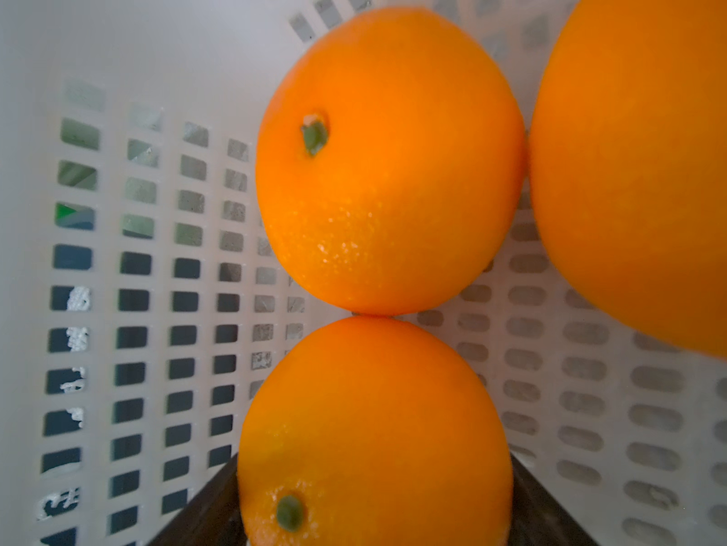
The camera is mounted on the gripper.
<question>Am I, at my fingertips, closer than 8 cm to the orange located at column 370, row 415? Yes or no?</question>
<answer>yes</answer>
